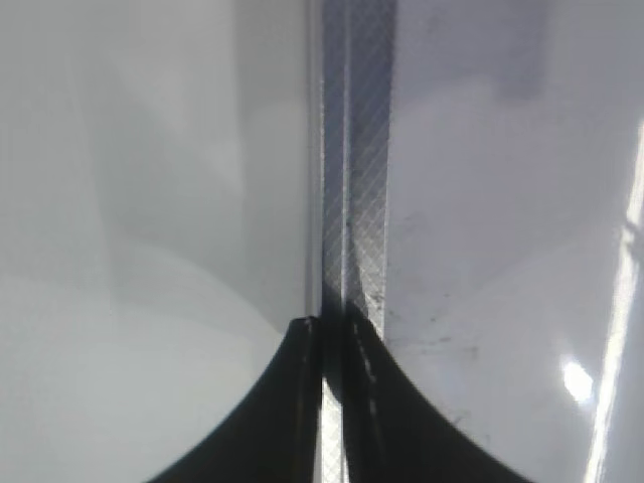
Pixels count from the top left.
Relative to the camera, the frame strip at x=332, y=343 sits at a depth of 0.128 metres.
Relative to the camera, the point at x=192, y=113 sits at a depth of 0.125 metres.
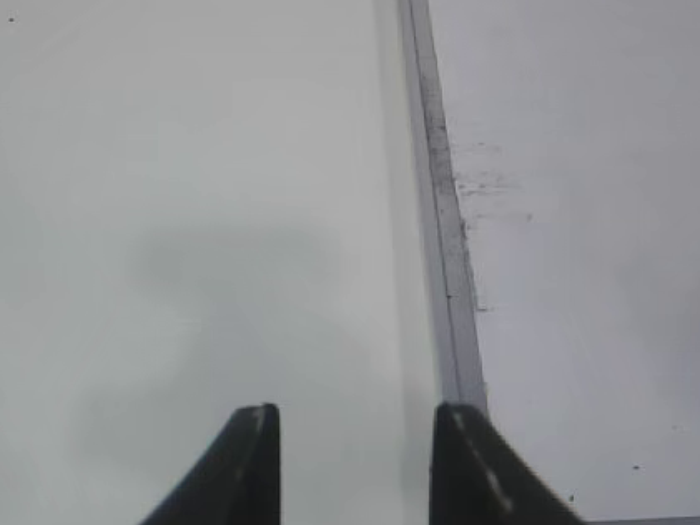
Relative to the camera, the white table at x=107, y=128 sits at a depth of 0.477 metres.
Relative to the camera, the point at x=83, y=354 sits at a depth of 0.384 metres.
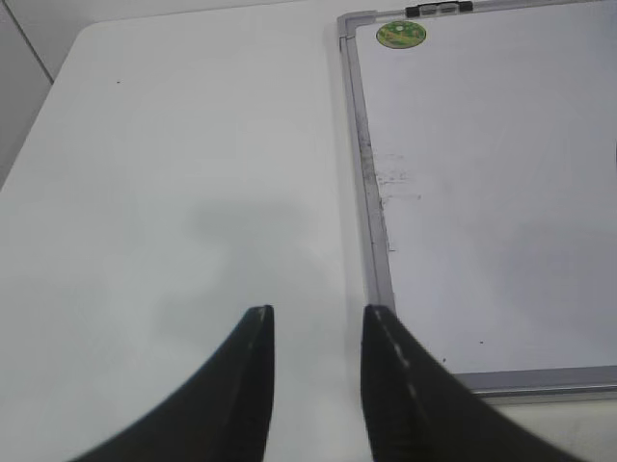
Relative to the camera, the point at x=358, y=386 sits at a depth of 0.315 metres.
Relative to the camera, the board at x=500, y=192 sits at a depth of 0.393 metres.
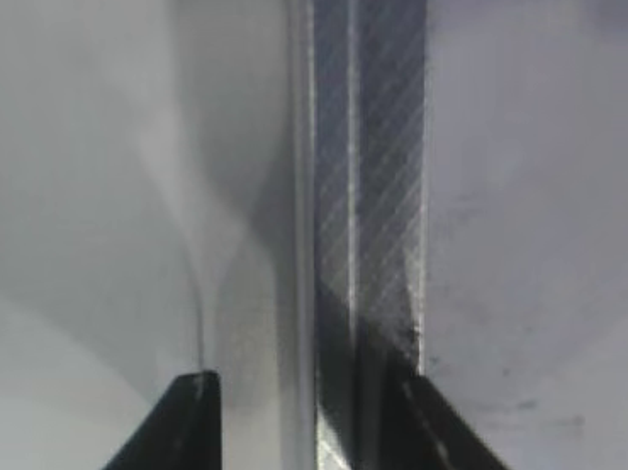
Relative to the camera, the point at x=170, y=202 sits at a depth of 0.134 metres.
Relative to the camera, the point at x=542, y=357 sits at a depth of 0.148 metres.
